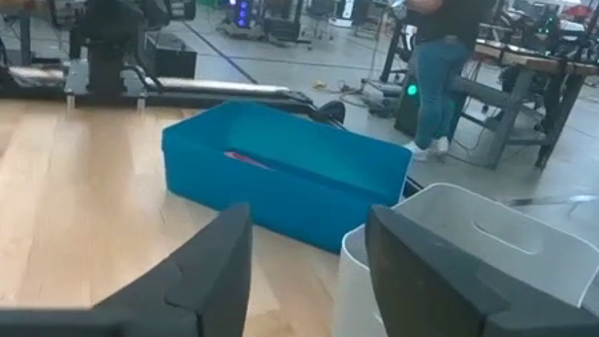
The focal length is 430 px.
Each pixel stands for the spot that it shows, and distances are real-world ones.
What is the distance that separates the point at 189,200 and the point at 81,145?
0.185 meters

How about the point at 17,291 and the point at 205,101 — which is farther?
the point at 205,101

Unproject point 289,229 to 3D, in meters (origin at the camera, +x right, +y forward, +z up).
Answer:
(-0.011, 0.434, -0.061)

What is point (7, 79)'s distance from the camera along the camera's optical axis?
2.012 ft

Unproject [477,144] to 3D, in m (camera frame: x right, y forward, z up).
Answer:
(1.464, 3.696, 0.202)

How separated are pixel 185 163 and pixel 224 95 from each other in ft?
1.252

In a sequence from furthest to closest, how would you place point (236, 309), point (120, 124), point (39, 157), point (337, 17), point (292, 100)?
1. point (337, 17)
2. point (292, 100)
3. point (120, 124)
4. point (39, 157)
5. point (236, 309)

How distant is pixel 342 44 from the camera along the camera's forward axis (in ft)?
16.912

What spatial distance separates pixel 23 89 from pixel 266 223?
1.534 ft

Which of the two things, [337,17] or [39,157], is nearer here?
[39,157]

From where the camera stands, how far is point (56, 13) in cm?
46.4

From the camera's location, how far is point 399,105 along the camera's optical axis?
3709 mm

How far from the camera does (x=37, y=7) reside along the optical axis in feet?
5.520

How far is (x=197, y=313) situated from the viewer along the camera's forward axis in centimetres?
5.3

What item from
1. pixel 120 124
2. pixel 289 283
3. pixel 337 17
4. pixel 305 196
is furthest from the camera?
pixel 337 17

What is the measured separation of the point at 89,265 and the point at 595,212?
3426 millimetres

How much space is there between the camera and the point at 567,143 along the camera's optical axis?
434.0 cm

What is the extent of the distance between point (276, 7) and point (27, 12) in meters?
3.555

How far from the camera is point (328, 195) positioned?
405 mm

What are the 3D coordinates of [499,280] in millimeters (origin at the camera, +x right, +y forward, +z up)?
(31, 70, -17)

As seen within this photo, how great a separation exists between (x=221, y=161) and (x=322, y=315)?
175 mm

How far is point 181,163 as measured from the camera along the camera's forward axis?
1.458 ft

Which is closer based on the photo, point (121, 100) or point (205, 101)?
point (121, 100)
